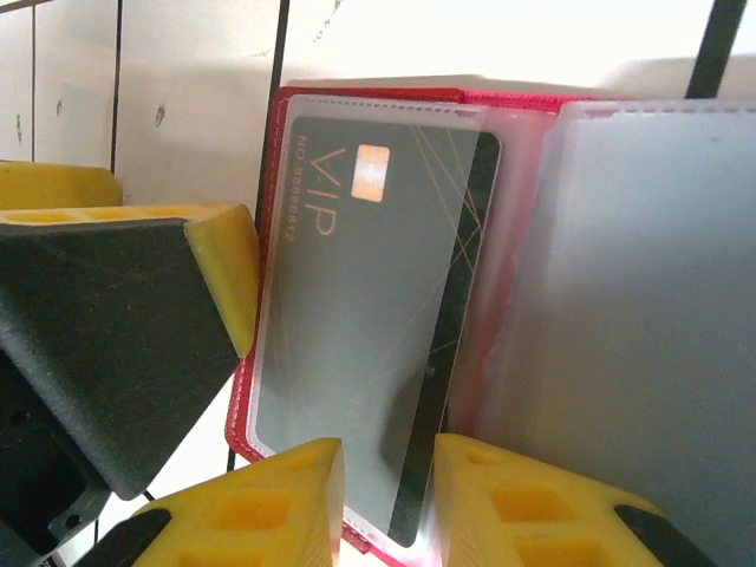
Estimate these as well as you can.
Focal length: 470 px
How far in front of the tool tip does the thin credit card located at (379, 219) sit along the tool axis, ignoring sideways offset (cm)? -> 2.4 cm
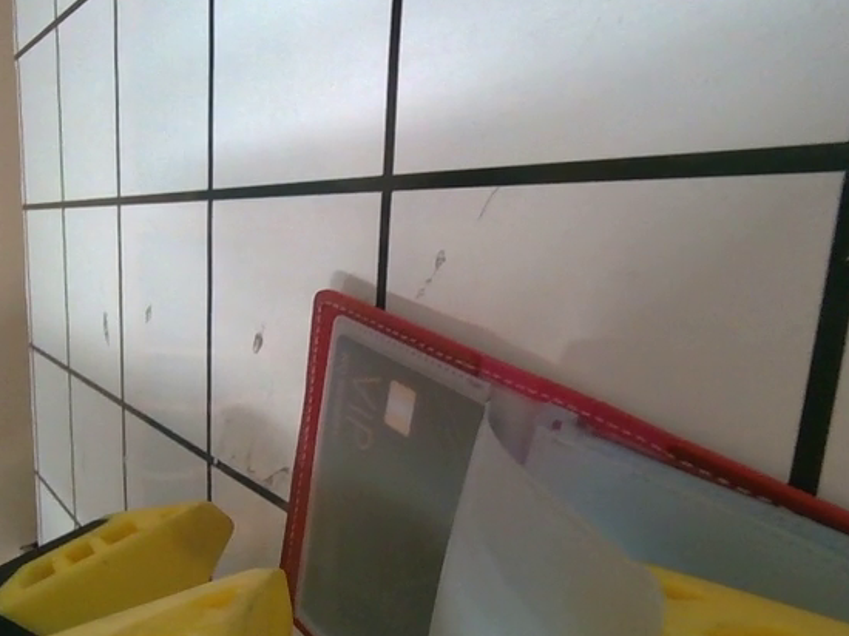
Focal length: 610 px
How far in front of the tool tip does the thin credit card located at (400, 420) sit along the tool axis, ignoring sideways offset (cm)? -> 5.7 cm
